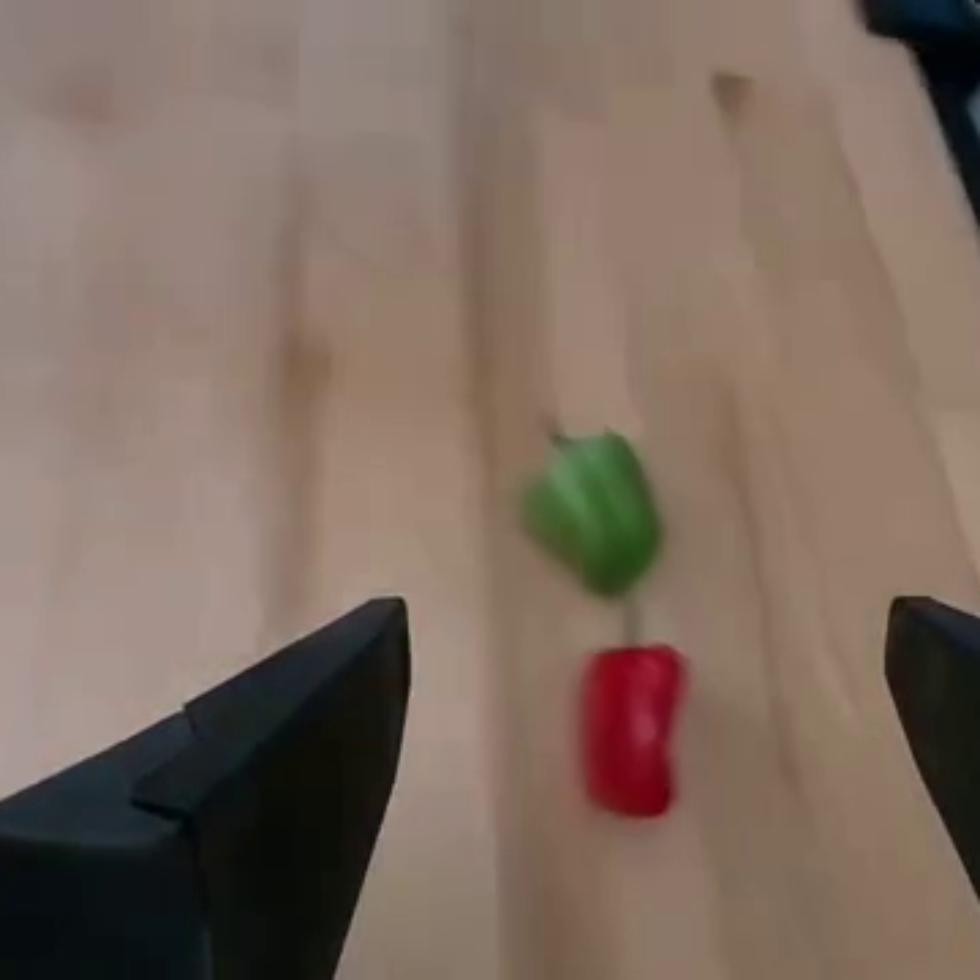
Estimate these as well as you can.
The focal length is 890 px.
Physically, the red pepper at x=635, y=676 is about 1.3 in in length.
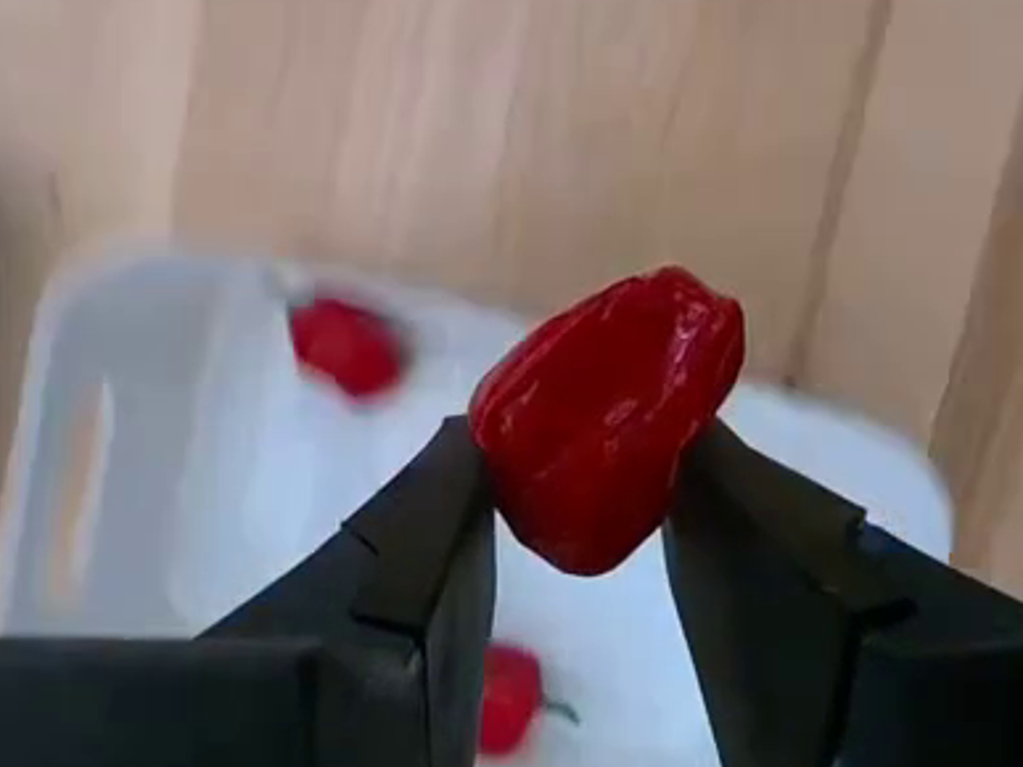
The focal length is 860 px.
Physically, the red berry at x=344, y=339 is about 1.4 in in length.
